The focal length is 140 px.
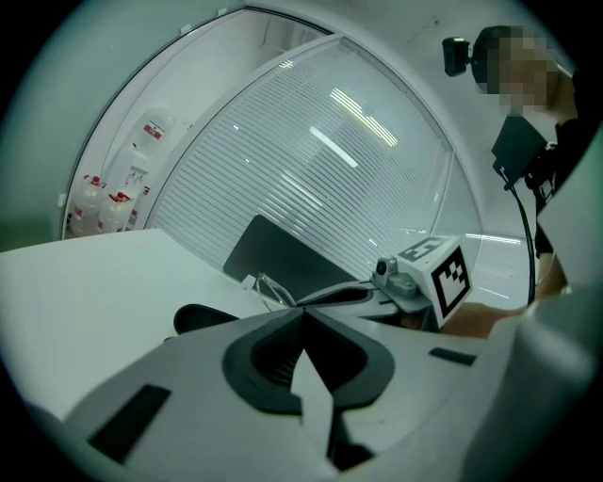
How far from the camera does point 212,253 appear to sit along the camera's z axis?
0.46 meters

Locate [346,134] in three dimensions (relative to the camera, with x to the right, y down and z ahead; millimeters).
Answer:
(188, -452, 507)

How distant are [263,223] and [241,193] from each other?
5.45 inches

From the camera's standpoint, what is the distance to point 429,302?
97 mm

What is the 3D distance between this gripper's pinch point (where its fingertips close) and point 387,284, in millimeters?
92

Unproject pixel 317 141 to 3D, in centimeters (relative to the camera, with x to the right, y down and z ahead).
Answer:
(6.3, -38.6, 48.9)

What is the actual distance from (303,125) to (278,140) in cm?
12.6

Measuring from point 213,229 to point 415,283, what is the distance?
54.5cm

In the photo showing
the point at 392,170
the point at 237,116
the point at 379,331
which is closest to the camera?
the point at 379,331

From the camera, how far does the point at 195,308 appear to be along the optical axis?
21.3cm

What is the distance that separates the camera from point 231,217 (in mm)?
460

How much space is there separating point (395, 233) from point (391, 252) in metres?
0.09

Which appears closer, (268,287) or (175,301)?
(175,301)

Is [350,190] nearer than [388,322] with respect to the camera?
No

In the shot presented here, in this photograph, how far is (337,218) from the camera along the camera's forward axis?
1.765ft

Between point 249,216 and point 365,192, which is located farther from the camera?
point 365,192

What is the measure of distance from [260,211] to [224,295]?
0.29 m

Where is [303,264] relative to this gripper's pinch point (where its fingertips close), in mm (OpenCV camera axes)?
(-1, 29, 374)

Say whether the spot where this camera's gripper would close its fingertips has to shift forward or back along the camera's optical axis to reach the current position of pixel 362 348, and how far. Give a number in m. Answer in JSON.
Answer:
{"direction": "back", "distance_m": 0.057}

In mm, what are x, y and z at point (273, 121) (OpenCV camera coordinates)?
(-108, -453, 445)

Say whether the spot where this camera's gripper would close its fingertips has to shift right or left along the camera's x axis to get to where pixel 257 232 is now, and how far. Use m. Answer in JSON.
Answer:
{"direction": "left", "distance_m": 0.151}

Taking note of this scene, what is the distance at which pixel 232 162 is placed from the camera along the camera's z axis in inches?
17.19

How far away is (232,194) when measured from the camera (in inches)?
17.77

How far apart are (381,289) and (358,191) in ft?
1.64

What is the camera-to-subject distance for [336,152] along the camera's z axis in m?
0.51

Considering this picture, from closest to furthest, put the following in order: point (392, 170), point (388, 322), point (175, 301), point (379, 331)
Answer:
point (379, 331) → point (388, 322) → point (175, 301) → point (392, 170)

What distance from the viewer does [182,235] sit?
1.406 ft
